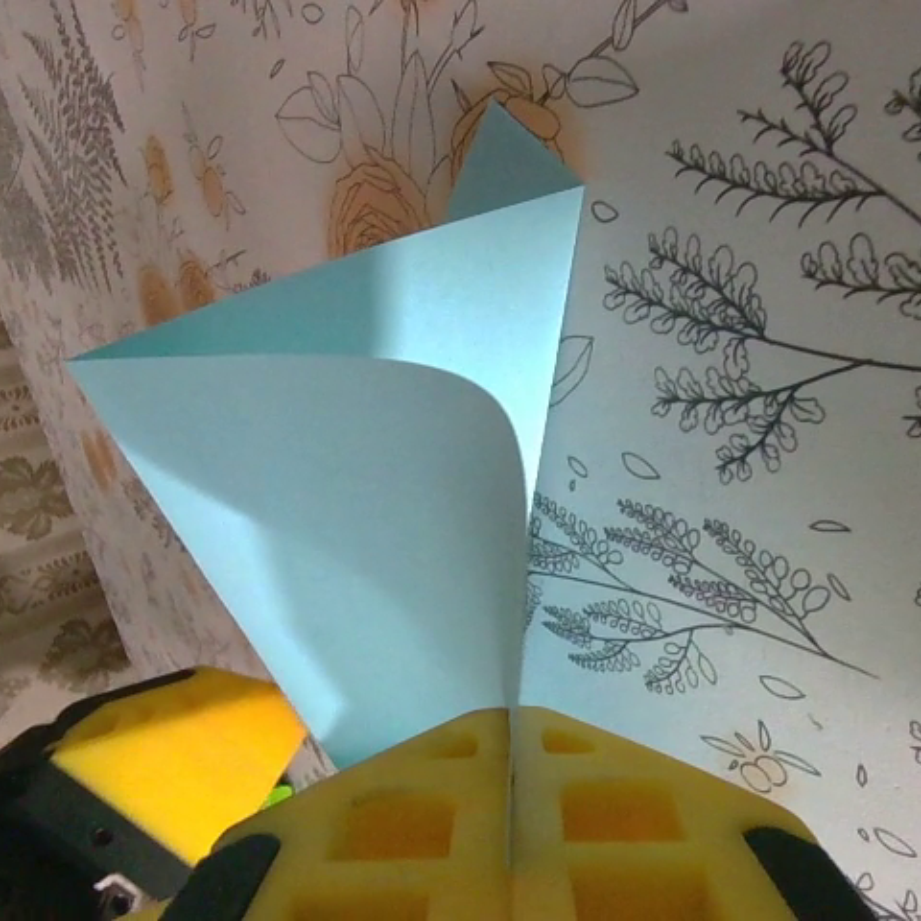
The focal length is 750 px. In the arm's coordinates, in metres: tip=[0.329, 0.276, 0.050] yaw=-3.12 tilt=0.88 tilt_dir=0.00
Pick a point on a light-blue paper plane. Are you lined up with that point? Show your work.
Light-blue paper plane: at (330, 430)
Where the gripper would land if it went straight down: (692, 627)
Error right in the image: about -0.033 m
Error up in the image: about 0.033 m
Image right, in the arm's axes = (cos(yaw), sin(yaw)) = (cos(-3.12), sin(-3.12)) = (-1.000, -0.022)
Image up, in the arm's axes = (-sin(yaw), cos(yaw)) = (0.022, -1.000)
Move = error right * image right + error up * image up = -0.033 * (-1.000, -0.022) + 0.033 * (0.022, -1.000) = (0.034, -0.032) m
Goal = tip + move = (0.329, 0.276) + (0.034, -0.032) = (0.363, 0.244) m
Distance to move = sqrt(0.034^2 + (-0.032)^2) = 0.047 m
Lined up (within 0.02 m)? 0.047 >= 0.02, so no
